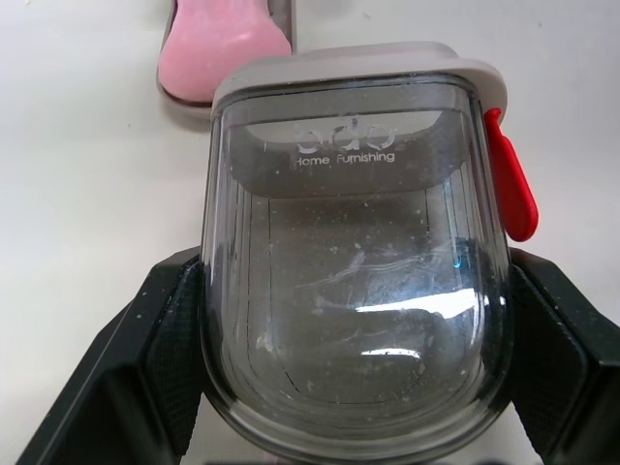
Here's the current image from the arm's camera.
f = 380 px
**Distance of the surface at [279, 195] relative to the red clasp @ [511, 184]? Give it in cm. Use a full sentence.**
Taking depth into account, the red clasp @ [511, 184] and the surface at [279, 195] are 5.6 cm apart.

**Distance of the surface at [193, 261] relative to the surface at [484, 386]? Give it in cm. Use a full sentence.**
Taking depth into account, the surface at [484, 386] and the surface at [193, 261] are 6.6 cm apart.

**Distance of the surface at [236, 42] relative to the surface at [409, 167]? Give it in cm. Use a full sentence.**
Taking depth into account, the surface at [409, 167] and the surface at [236, 42] are 9.4 cm apart.

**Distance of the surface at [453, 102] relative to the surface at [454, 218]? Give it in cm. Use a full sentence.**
Taking depth into account, the surface at [454, 218] and the surface at [453, 102] are 2.7 cm apart.

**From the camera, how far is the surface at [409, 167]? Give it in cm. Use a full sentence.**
The distance from the camera to the surface at [409, 167] is 8.3 cm.

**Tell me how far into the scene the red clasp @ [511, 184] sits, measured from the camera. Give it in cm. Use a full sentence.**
Seen from the camera, the red clasp @ [511, 184] lies at a depth of 9.0 cm.

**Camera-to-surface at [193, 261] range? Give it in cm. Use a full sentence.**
From the viewpoint of this photo, the surface at [193, 261] is 8.5 cm away.

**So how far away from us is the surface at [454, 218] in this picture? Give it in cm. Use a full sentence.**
The scene depth at the surface at [454, 218] is 7.9 cm.

